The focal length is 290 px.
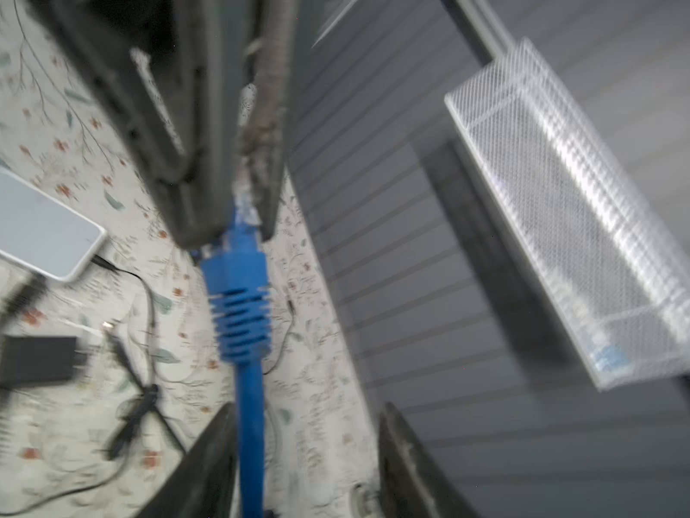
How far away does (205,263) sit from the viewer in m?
0.06

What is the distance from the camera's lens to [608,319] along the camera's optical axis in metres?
0.35

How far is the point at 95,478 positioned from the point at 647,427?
62.9 centimetres

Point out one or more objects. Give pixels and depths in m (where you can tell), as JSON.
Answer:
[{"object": "blue cable", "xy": [252, 426]}, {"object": "thin black lead", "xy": [135, 277], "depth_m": 0.312}, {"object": "switch", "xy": [17, 219], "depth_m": 0.226}]

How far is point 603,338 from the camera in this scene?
0.35 meters

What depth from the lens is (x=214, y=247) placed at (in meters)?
0.06

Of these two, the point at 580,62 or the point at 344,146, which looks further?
the point at 344,146

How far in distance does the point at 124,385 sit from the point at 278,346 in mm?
219

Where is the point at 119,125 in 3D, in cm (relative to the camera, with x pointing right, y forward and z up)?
(-5.4, 6.3, 3.0)

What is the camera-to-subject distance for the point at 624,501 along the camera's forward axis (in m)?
0.44

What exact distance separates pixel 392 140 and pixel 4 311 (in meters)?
0.62

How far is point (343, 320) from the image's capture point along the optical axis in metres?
0.66

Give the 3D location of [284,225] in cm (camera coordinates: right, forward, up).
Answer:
(-13.2, 60.1, 6.7)

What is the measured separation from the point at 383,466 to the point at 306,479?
0.39 m

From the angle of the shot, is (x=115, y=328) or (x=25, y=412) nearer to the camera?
(x=25, y=412)

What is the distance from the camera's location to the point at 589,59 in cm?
46.9

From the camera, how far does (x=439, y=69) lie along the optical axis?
22.79 inches

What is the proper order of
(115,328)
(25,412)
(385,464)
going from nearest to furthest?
1. (385,464)
2. (25,412)
3. (115,328)
